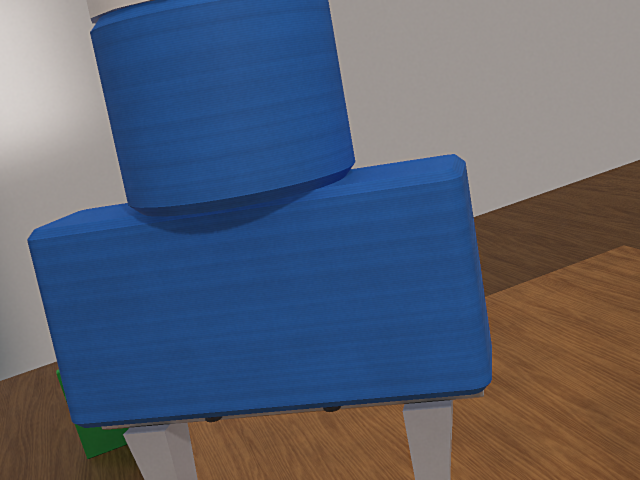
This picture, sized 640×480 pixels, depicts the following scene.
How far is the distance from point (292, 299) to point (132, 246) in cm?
4.5

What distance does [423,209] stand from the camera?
20.9 cm

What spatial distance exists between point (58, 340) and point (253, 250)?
0.063m

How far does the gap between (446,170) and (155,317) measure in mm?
87

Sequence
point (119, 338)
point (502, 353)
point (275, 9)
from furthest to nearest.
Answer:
point (502, 353), point (119, 338), point (275, 9)

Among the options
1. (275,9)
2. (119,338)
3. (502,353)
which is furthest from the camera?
(502,353)

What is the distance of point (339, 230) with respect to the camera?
214 mm

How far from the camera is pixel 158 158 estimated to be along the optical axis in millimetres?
207

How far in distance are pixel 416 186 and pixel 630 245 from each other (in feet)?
12.280

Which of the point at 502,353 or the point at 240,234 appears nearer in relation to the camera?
the point at 240,234

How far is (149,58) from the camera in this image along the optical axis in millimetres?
201

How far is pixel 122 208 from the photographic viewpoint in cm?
24.8

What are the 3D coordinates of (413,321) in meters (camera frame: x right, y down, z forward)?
(0.024, 0.021, 0.216)

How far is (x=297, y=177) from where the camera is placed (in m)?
0.208

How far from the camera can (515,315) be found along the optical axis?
94.1cm

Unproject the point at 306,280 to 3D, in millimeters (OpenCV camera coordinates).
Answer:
(-3, 10, 219)

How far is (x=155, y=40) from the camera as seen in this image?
19.9cm

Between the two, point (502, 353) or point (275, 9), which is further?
point (502, 353)

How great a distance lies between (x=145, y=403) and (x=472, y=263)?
3.84 inches

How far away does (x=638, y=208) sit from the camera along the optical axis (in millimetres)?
4195

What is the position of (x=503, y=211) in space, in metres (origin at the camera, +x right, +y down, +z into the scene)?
(1.033, -0.160, 4.814)

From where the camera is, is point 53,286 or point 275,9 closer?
point 275,9

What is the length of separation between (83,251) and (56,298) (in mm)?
16
